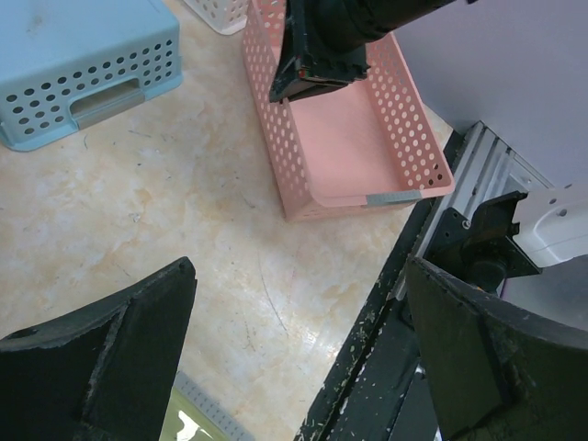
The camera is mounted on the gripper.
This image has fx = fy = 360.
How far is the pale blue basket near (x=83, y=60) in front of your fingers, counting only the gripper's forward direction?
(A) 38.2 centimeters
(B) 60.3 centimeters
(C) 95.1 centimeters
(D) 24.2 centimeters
(D)
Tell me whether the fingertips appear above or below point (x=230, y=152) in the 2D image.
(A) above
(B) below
(B)
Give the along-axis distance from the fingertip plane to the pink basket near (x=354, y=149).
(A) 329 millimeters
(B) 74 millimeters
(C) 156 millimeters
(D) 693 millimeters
(A)
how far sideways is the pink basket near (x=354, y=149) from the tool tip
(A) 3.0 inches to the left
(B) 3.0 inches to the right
(B)
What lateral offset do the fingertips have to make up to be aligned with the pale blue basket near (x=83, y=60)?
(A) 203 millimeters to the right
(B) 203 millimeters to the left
(B)
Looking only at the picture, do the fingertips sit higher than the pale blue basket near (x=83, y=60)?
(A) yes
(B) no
(B)
